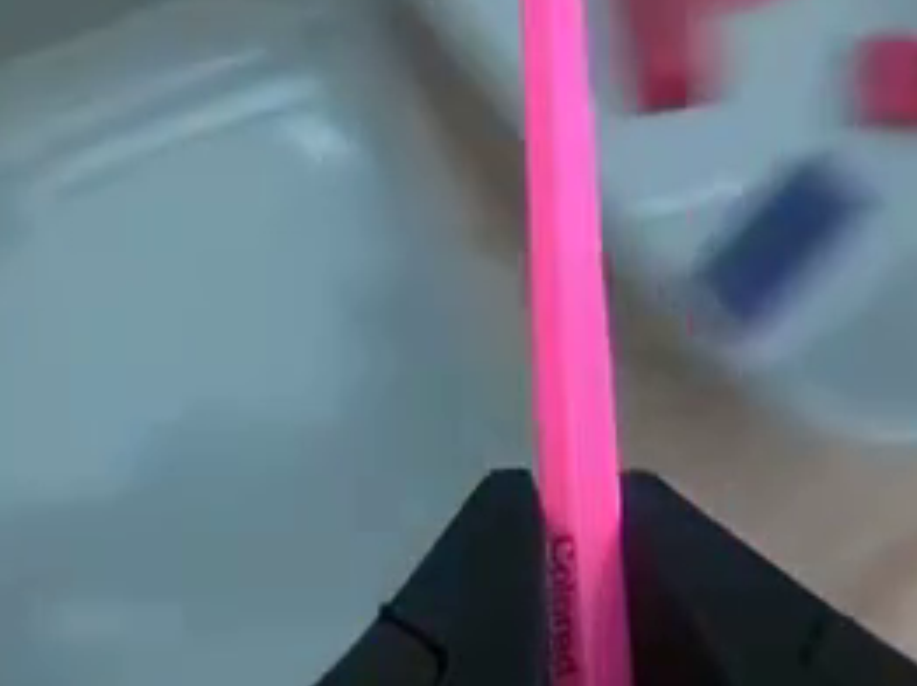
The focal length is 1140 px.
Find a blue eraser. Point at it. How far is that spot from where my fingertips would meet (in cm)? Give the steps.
Where the fingertips would meet: pixel (575, 531), depth ≈ 11.0 cm
Blue eraser: pixel (799, 218), depth ≈ 26.9 cm
Ahead = object depth - fingertip depth = 26.9 - 11.0 = 15.9 cm
Right of the fingertips ≈ 6.8 cm
Down from the fingertips ≈ -4.6 cm
Straight-line distance = √(ahead² + right² + down²) = √(15.9² + 6.8² + (-4.6)²) = 17.9 cm
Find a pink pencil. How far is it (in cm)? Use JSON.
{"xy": [589, 656], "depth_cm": 8.7}
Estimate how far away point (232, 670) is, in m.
0.251
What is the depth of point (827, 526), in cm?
27.1
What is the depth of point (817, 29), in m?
0.270
